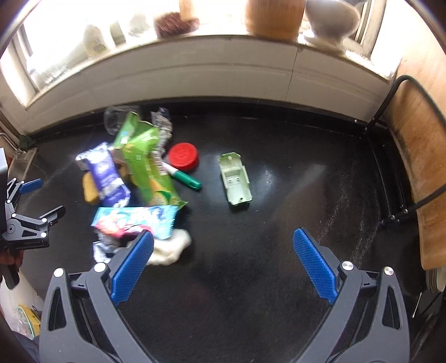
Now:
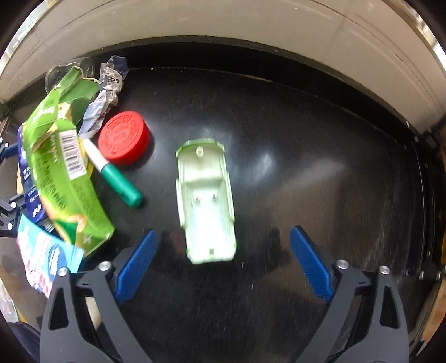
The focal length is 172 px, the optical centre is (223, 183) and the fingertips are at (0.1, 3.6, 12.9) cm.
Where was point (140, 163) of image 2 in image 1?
[194, 170]
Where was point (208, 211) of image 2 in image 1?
[235, 184]
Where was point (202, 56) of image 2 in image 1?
[216, 109]
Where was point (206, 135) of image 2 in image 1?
[231, 152]
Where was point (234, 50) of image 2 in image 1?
[234, 104]
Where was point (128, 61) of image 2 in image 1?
[169, 111]
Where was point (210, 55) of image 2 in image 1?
[221, 108]
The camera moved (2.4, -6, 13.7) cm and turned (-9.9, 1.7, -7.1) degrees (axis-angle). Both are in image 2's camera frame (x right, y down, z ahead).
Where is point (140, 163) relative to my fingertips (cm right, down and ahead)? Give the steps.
In image 1: (194, 170)
Lens distortion: too large to triangulate
Depth by eye ≈ 13.5 cm
Right of the camera ≈ -7.2 cm
Down from the camera ≈ -1.7 cm
Offset = (right, down, depth) − fingertips = (-7.2, -1.7, 13.5) − (0.1, 3.6, 12.9) = (-7.3, -5.3, 0.6) cm
Would closing now pinch that exact spot? no
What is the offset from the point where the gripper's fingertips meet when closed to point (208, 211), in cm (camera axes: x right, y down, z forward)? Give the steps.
In image 1: (235, 184)
Lens distortion: small
With the camera's turn undone = (235, 184) rotated by (9.9, -1.7, 7.1) degrees = (232, 155)
Parallax in y = 155 − 211 = -56 px
Pixels from centre = 155 − 183 = -28 px
Depth = (focal length × move down − pixels from centre × move ahead) ÷ parallax = (172 × (-6) − (-28) × 13.7) ÷ (-56) = (-1032 − (-383.6)) ÷ (-56) = -648.4 ÷ (-56) = 11.6 cm
Right of the camera = (x − centre x) × depth ÷ focal length = (208 − 223) × 11.6 ÷ 172 = -1.0 cm
Down from the camera = (y − centre y) × depth ÷ focal length = (211 − 183) × 11.6 ÷ 172 = 1.9 cm
Offset = (right, down, depth) − fingertips = (-1.0, 1.9, 11.6) − (0.1, 3.6, 12.9) = (-1.1, -1.7, -1.3) cm
Would closing now pinch that exact spot? no
